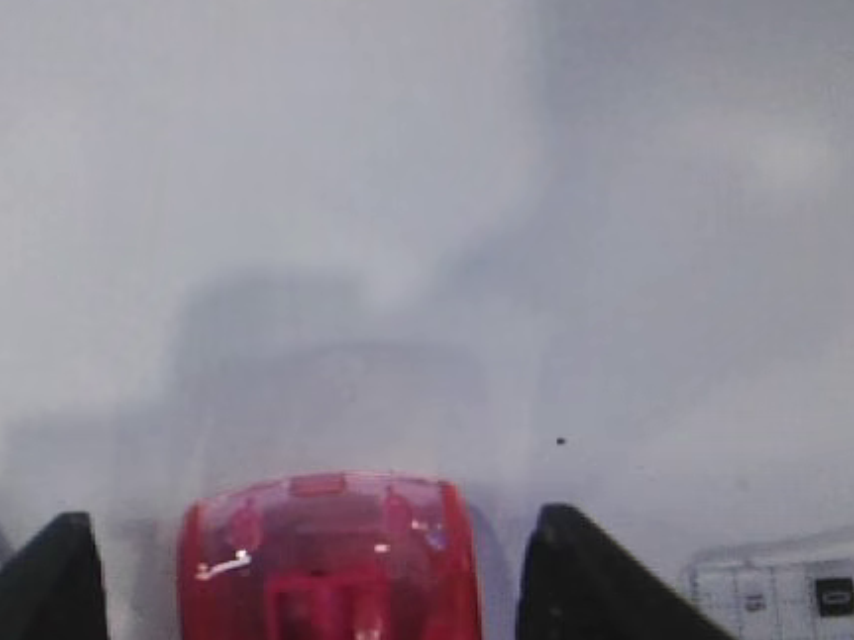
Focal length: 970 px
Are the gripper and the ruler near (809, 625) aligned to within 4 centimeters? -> No
